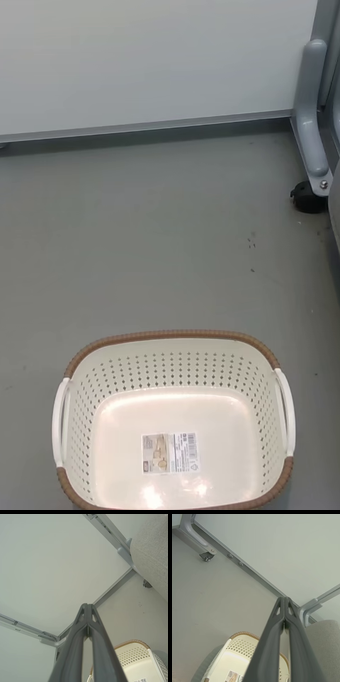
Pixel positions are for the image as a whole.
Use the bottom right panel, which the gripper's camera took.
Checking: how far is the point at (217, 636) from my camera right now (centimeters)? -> around 54.0 cm
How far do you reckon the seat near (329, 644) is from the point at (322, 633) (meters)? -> around 0.084 m
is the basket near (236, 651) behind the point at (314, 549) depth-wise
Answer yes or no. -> no
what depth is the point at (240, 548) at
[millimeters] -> around 746 mm
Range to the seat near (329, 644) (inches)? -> around 20.1 in
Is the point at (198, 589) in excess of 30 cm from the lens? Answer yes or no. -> yes
